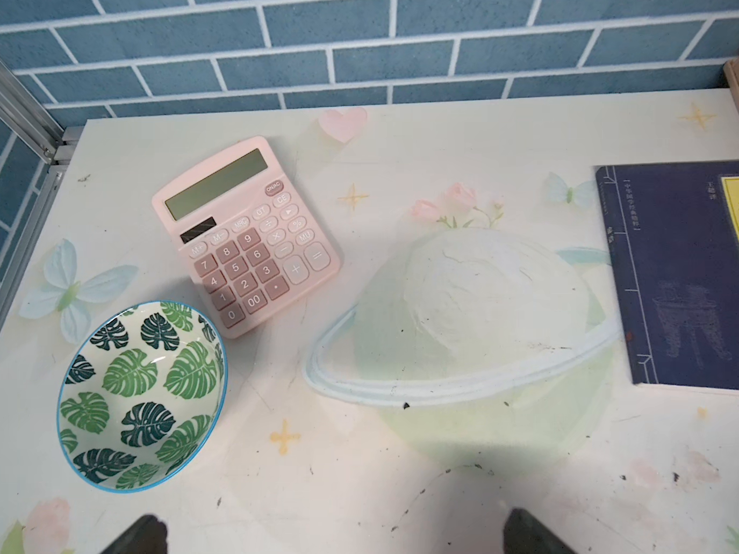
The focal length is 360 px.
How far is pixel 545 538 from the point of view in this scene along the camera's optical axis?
78mm

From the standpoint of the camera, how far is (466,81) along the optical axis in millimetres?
408

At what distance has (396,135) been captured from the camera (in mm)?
390

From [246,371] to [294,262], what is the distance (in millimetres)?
94

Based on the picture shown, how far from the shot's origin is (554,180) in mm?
361

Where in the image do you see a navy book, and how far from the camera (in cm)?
[722,280], 30.6 cm

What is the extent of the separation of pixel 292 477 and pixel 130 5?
1.392 ft

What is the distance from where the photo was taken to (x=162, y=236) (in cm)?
34.1

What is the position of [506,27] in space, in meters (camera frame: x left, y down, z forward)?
(-0.120, -0.210, 0.366)

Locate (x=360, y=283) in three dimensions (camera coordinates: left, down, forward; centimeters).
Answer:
(1.0, 0.8, 31.5)

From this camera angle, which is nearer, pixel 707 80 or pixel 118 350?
pixel 118 350

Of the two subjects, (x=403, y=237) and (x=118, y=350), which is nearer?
(x=118, y=350)

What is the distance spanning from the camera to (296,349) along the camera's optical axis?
0.290 m

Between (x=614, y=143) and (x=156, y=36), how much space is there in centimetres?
45.7

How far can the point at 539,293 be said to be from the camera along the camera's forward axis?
311mm

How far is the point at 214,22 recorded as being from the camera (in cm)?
35.8

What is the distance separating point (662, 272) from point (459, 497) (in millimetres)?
230

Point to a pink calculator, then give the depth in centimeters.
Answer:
(246, 235), 31.3 centimeters

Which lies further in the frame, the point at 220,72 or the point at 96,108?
the point at 96,108
